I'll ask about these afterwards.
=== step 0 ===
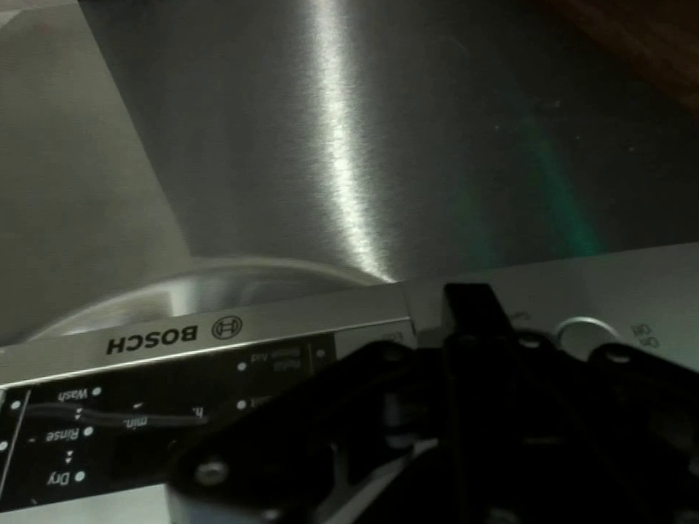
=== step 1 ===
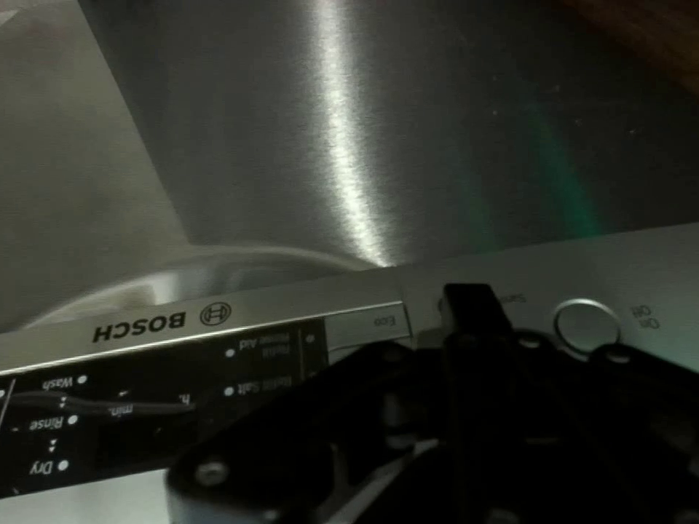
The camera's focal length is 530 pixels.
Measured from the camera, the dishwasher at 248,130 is 356 millimetres away.
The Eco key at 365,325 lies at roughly 185 millimetres from the camera.
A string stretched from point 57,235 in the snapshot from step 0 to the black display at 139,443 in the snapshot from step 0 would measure 171 millimetres.
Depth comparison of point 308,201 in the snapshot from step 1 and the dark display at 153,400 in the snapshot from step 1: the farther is point 308,201 in the snapshot from step 1.
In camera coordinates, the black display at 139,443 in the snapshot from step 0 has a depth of 177 millimetres.
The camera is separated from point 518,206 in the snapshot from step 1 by 254 millimetres.
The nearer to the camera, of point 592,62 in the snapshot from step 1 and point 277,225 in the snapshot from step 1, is point 277,225 in the snapshot from step 1.
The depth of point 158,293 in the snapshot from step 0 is 252 millimetres.
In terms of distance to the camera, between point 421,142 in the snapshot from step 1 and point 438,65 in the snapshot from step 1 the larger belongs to point 438,65 in the snapshot from step 1.
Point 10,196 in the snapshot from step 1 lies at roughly 331 millimetres from the camera.
